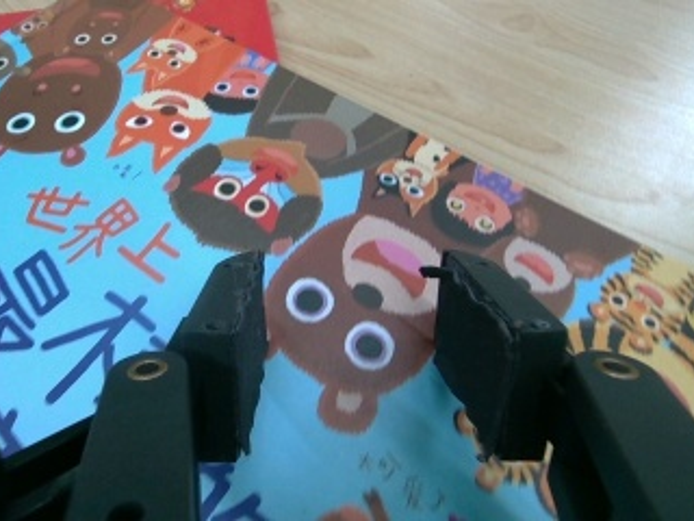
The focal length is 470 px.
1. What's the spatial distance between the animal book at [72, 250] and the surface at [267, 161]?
approx. 0.059m
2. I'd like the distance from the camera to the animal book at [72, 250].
approx. 0.120m
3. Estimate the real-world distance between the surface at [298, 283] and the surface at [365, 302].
approx. 0.017m
